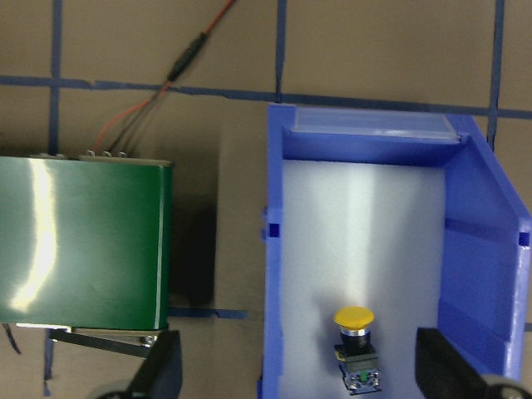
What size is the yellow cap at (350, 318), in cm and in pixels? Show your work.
Actual size ≈ 3.8 cm
Endpoints: (334, 318), (373, 318)
Apparent size = 373 - 334 = 39 px
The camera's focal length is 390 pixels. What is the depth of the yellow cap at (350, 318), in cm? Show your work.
Distance from the camera = focal length × actual size / apparent size = 390 × 3.8 / 39 = 38.0 cm
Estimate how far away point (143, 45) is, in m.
0.41
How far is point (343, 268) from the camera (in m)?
0.40
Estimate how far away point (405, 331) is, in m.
0.41
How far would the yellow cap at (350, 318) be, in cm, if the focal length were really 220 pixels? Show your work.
Distance from the camera = focal length × actual size / apparent size = 220 × 3.8 / 39 = 21.4 cm
